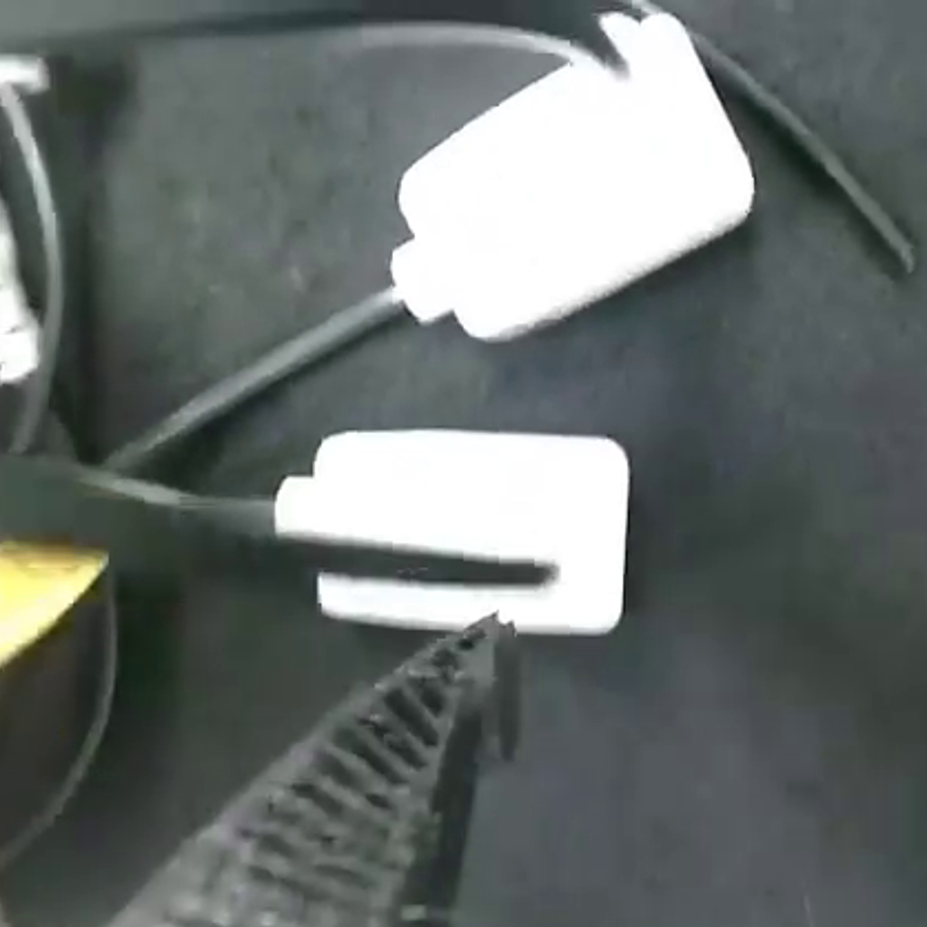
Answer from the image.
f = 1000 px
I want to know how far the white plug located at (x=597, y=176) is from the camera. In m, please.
0.154 m
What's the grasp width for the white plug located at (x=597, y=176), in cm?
3.3 cm
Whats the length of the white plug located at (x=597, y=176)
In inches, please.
2.3 in
